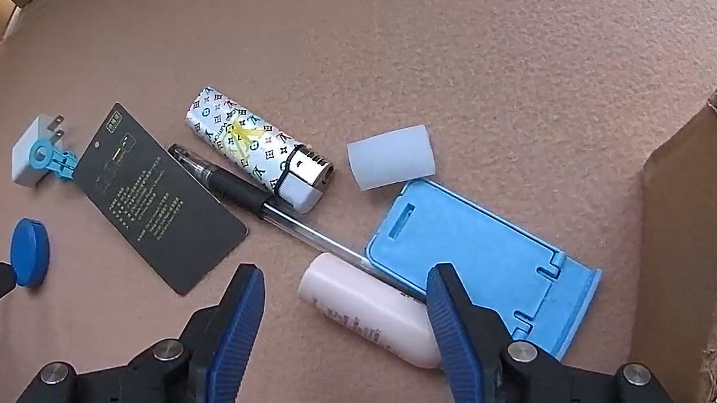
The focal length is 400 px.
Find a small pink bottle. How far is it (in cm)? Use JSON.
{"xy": [364, 314], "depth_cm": 12.4}
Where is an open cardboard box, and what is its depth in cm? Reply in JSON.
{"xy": [686, 239], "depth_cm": 7.5}
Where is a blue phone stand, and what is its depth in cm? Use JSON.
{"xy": [479, 258], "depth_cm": 12.6}
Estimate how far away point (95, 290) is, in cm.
19.3
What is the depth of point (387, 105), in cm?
16.1
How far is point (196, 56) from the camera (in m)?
0.208
